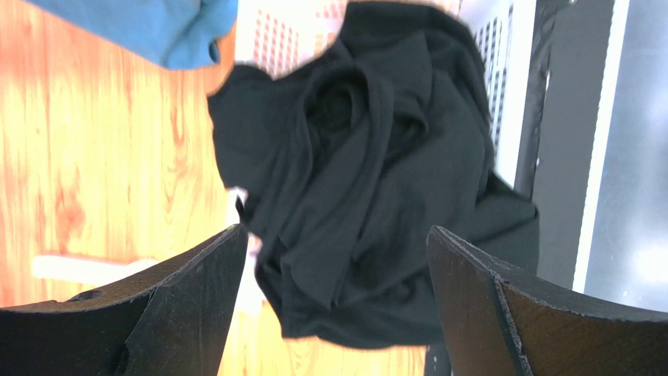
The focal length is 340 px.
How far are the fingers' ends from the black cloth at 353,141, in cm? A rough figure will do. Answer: My estimate: 13 cm.
